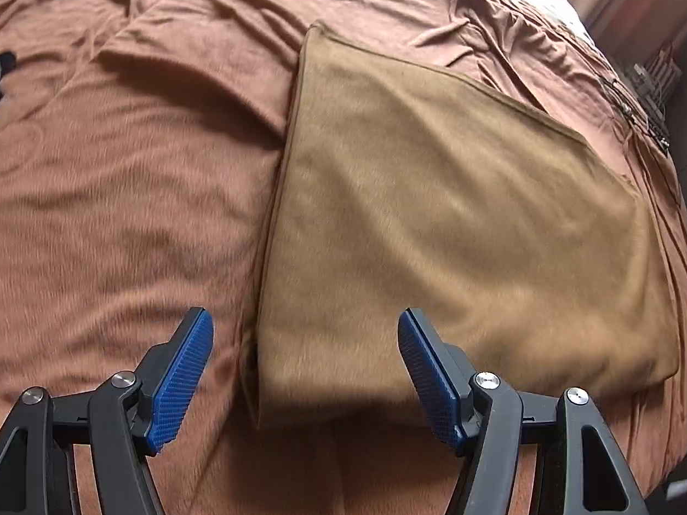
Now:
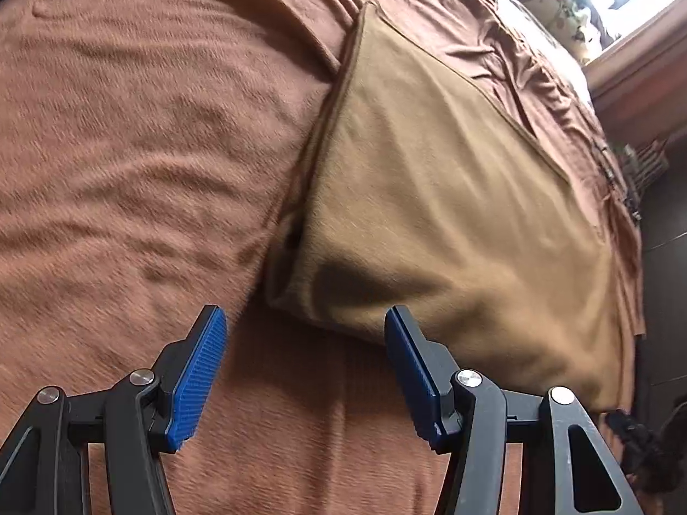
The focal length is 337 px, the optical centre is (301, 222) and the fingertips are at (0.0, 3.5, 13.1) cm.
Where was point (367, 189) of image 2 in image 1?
[329, 277]
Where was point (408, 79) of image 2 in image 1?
[367, 107]
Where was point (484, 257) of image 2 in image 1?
[488, 289]
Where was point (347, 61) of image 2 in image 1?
[291, 116]
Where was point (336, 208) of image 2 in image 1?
[291, 315]
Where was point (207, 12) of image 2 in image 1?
[139, 114]
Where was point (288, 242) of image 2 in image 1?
[248, 362]
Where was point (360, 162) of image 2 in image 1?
[315, 248]
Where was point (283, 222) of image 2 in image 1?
[243, 341]
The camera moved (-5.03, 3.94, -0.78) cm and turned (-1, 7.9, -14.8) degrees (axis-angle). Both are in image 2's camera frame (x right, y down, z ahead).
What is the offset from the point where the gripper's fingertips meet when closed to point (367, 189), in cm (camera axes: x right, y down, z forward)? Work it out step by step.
Match in image 1: (329, 277)
Lens distortion: small
Without the rotation = (329, 277) rotated by (1, -7.9, 14.8) degrees = (269, 270)
Shift in x = 269 - 367 = -98 px
Pixels from centre = 269 - 301 = -32 px
Depth = (focal length * move right - pixels from centre * move ahead) / shift = (337 * (-5.03) - (-32) * (-0.78)) / (-98) = (-1695.11 - 24.96) / (-98) = -1720.07 / (-98) = 17.6 cm
Right of the camera = (x - centre x) * depth / focal length = (367 - 301) * 17.6 / 337 = 3.4 cm
Down from the camera = (y - centre y) * depth / focal length = (189 - 222) * 17.6 / 337 = -1.7 cm
Offset = (right, down, depth) - fingertips = (3.4, -1.7, 17.6) - (0.0, 3.5, 13.1) = (3.4, -5.2, 4.5) cm
If I closed now, would that point be between the fingertips? no
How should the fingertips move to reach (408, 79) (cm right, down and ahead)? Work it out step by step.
Match in image 1: (367, 107)
Lens distortion: too large to triangulate
Estimated depth ~ 24.5 cm
Right of the camera ~ 8.7 cm
Down from the camera ~ -11.7 cm
Offset = (right, down, depth) - fingertips = (8.7, -11.7, 24.5) - (0.0, 3.5, 13.1) = (8.7, -15.2, 11.4) cm
If I closed now, would that point be between the fingertips? no
